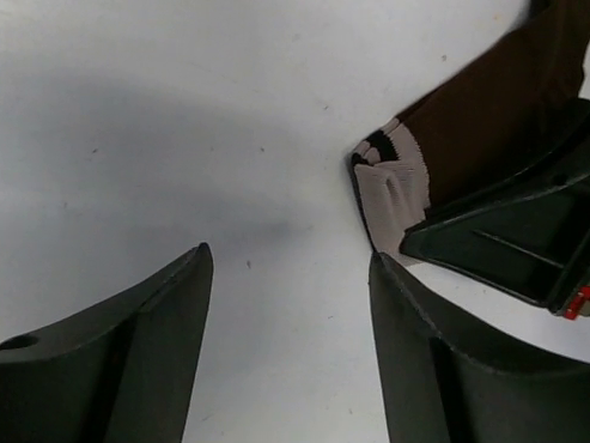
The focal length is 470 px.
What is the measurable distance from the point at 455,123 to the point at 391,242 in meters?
0.07

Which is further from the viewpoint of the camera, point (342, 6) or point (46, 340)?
point (342, 6)

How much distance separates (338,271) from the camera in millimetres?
239

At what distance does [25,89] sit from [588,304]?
0.26 metres

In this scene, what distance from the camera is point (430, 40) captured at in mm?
226

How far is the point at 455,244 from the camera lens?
0.771ft

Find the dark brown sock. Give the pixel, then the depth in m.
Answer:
(490, 105), 0.254 m

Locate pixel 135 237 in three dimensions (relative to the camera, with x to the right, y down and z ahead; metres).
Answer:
(-0.060, 0.006, 0.180)

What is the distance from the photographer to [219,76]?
17.8cm

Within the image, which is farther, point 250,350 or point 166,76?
point 250,350

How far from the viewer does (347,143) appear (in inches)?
8.61

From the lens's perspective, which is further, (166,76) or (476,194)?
(476,194)

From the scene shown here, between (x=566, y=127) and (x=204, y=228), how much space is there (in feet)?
0.62

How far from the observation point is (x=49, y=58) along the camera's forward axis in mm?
148

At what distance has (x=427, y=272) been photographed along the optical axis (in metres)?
0.28

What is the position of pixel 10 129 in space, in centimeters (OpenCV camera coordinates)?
(-9.0, -2.9, 14.9)

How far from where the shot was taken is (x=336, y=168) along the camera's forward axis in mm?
220
